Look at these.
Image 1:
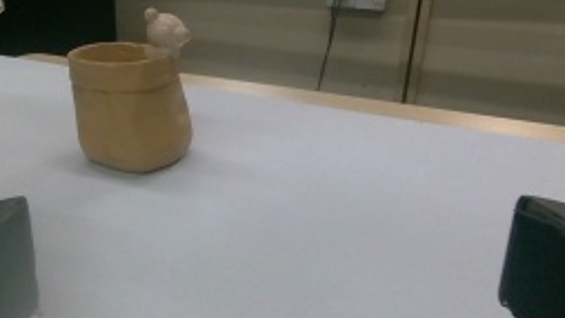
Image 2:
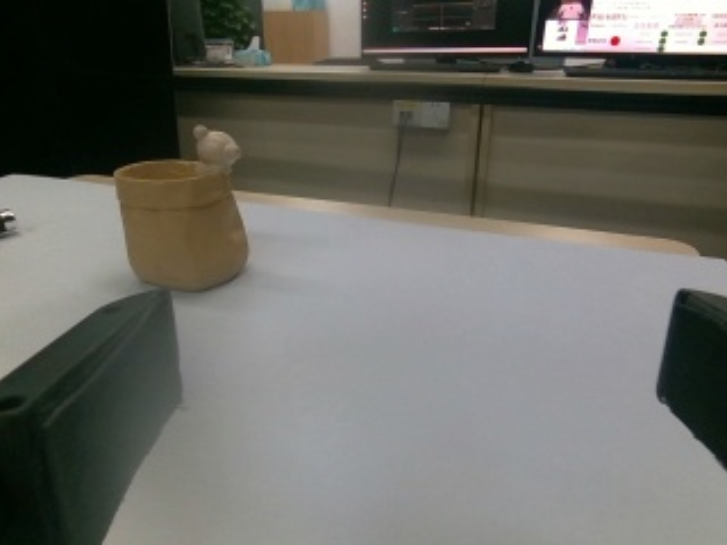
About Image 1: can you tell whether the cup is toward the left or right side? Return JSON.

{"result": "left"}

